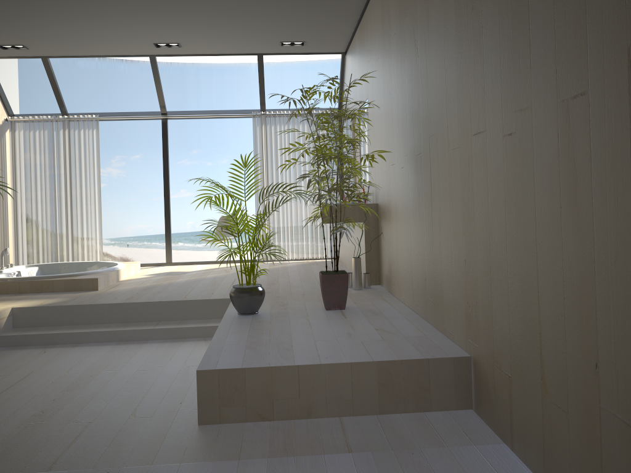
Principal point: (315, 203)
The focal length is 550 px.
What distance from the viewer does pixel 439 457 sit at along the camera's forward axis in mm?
2207

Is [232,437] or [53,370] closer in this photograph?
[232,437]

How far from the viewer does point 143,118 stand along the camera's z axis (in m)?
7.47

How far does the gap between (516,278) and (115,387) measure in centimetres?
239

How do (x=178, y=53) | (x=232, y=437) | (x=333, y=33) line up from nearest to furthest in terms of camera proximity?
1. (x=232, y=437)
2. (x=333, y=33)
3. (x=178, y=53)

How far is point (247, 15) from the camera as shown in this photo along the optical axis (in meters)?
5.63

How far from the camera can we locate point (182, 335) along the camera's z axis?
4384 millimetres

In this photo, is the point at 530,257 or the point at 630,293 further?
the point at 530,257

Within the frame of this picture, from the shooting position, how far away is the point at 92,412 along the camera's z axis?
9.30ft

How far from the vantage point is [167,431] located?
2559 millimetres

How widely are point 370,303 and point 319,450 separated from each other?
196 centimetres

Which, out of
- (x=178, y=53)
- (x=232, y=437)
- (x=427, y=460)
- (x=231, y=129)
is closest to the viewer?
(x=427, y=460)

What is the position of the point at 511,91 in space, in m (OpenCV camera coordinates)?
(0.78, -0.45, 2.17)

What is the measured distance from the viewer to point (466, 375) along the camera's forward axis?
2707 mm

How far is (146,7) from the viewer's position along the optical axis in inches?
209

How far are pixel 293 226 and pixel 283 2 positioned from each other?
323 centimetres

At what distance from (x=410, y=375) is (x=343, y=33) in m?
4.60

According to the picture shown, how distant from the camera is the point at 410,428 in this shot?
8.22ft

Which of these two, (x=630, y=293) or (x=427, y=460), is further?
(x=427, y=460)

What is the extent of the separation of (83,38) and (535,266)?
19.1 feet

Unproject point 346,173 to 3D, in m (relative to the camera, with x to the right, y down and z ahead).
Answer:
(0.24, -0.23, 4.14)

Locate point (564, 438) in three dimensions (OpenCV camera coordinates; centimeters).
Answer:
(84, 79, 184)

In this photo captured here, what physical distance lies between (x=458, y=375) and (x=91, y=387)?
83.4 inches
